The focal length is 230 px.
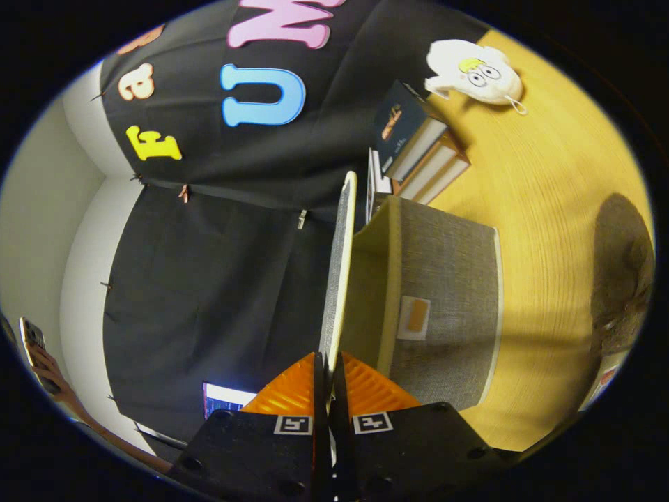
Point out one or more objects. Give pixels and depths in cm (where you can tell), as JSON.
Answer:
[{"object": "phone", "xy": [33, 348]}, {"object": "grey fabric box", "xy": [450, 279], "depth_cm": 19.5}, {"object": "small label", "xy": [414, 318], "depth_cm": 17.3}, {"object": "lit screen", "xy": [224, 398], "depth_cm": 66.3}, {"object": "black cloth wall", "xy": [224, 279], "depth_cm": 104.5}, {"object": "white plush toy", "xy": [474, 69]}]

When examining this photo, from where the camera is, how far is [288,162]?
881mm

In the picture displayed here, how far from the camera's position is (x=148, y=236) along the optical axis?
3.446ft

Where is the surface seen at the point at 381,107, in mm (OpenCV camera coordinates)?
(120, -415, 456)

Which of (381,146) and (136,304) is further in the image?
(136,304)

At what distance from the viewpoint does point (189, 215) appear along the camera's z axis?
1.114m

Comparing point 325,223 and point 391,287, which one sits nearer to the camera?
point 391,287

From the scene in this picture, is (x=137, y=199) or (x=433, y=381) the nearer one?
(x=433, y=381)

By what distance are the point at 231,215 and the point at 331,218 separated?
21.47 inches

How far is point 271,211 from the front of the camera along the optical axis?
1176 mm

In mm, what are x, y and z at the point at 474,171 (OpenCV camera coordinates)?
(226, -149, 300)

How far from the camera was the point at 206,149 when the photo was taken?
820mm

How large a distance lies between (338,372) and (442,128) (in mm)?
342

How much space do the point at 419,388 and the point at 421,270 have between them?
0.123m

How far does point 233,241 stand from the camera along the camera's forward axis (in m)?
1.105

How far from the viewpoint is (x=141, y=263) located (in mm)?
1001

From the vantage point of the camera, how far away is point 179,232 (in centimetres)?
108.1

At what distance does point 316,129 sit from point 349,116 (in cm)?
13.6
